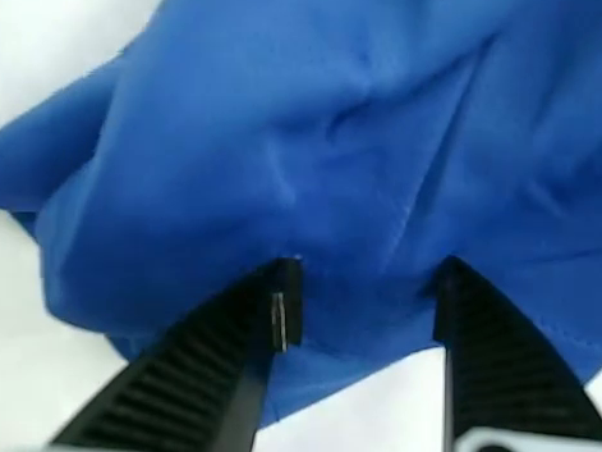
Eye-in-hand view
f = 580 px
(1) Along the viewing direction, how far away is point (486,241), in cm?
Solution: Close to 13.3 cm.
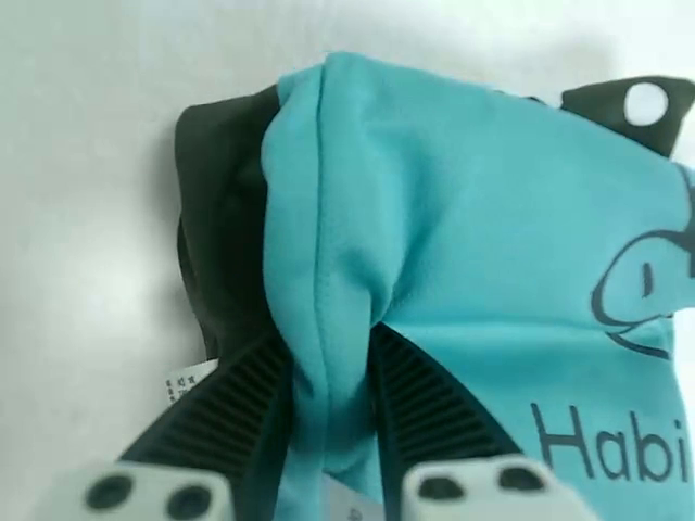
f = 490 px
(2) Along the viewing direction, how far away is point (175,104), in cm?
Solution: Close to 14.7 cm.
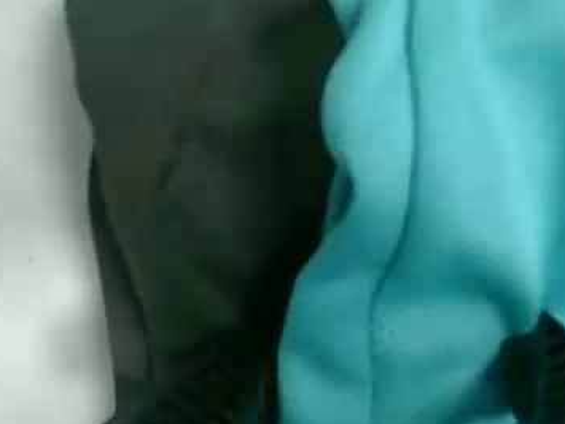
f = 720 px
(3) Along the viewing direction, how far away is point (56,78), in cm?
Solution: Close to 13.2 cm.
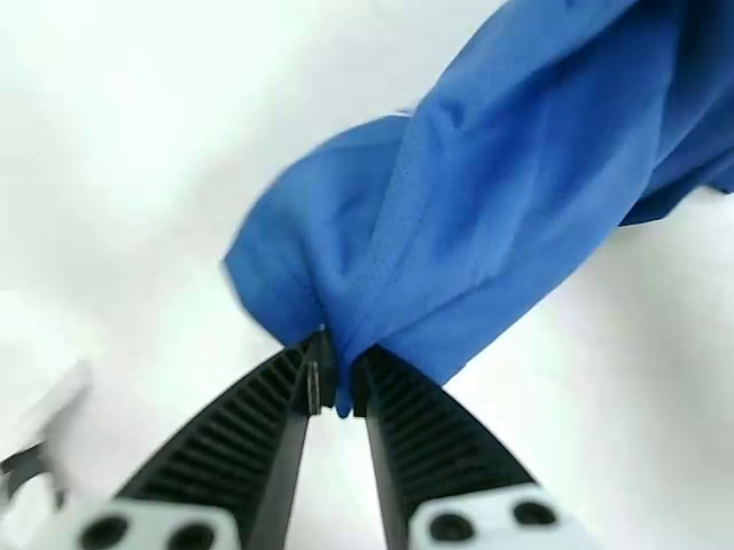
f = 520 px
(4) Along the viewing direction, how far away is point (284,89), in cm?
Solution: Close to 23.8 cm.
